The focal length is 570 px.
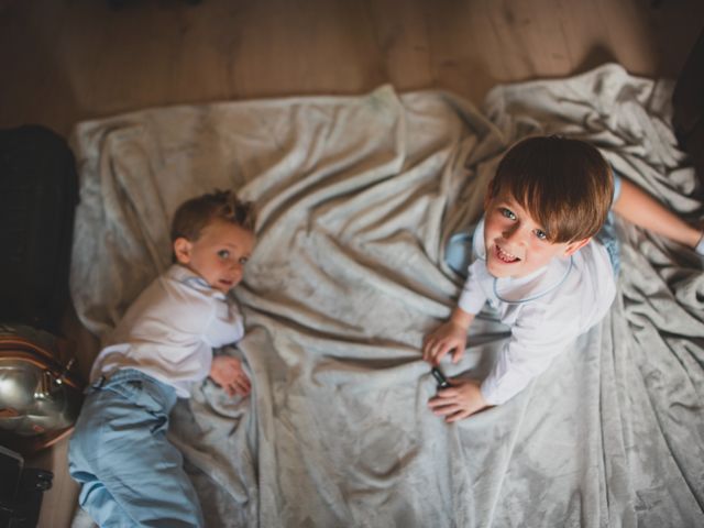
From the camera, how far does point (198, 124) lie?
1.57m

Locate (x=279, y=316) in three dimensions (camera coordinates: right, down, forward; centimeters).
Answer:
(-16, 12, 128)

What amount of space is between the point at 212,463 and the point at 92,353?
40cm

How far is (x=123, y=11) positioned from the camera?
6.33 ft

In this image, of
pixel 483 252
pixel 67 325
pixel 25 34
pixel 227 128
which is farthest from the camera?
pixel 25 34

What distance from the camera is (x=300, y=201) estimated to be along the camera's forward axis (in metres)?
1.37

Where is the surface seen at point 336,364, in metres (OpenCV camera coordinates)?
(-0.03, 0.21, 1.20)

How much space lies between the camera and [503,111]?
1.51 metres

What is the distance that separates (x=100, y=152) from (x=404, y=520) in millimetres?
1165

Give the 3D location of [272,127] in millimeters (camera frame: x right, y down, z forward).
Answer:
(-220, -377, 1564)

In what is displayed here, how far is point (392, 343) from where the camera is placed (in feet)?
4.05

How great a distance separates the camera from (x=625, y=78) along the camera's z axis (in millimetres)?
1550

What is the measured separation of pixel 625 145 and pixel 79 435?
1.36 m

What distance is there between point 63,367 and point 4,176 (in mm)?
520

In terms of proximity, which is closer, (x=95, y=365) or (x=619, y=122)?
(x=95, y=365)

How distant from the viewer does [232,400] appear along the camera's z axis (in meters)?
1.18

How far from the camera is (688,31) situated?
5.76 ft

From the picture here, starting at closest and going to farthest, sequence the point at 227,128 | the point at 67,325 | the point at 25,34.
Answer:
the point at 67,325
the point at 227,128
the point at 25,34

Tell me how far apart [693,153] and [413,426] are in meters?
0.96

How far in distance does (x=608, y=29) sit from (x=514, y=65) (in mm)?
344

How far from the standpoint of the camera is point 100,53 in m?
1.81

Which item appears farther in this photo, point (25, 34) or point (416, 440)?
point (25, 34)

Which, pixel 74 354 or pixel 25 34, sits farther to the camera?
pixel 25 34
